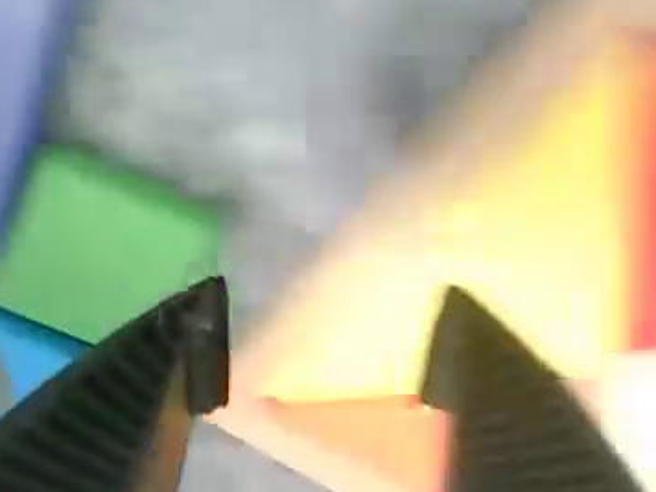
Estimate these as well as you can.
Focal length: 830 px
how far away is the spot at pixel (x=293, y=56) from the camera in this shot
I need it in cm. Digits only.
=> 16.0
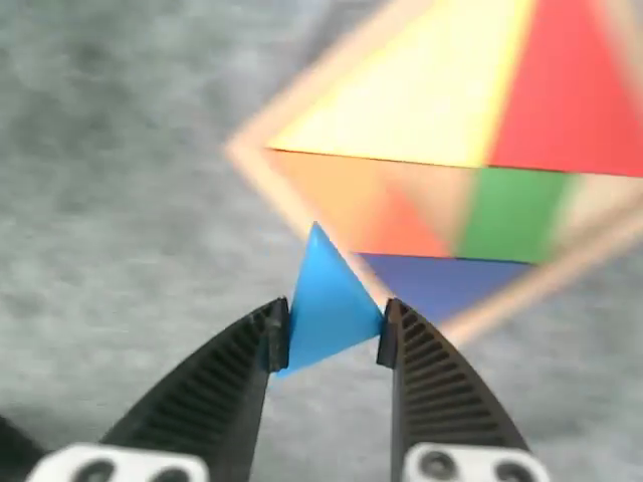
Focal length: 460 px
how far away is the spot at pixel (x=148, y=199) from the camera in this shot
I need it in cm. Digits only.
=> 17.5
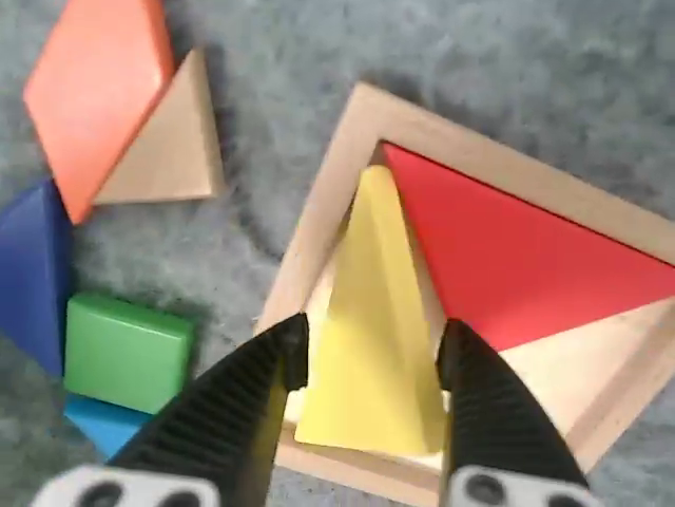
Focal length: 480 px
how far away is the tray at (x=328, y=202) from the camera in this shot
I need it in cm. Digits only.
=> 12.8
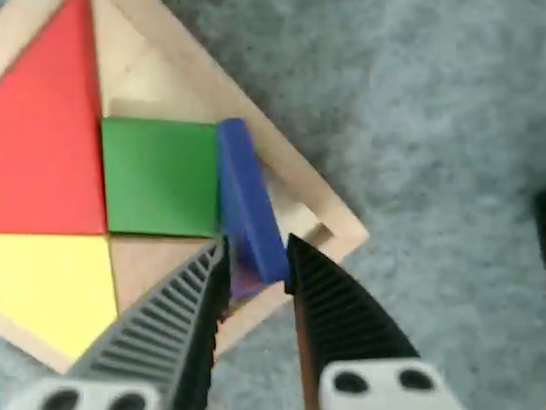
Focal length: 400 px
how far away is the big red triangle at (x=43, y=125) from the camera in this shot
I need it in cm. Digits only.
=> 11.6
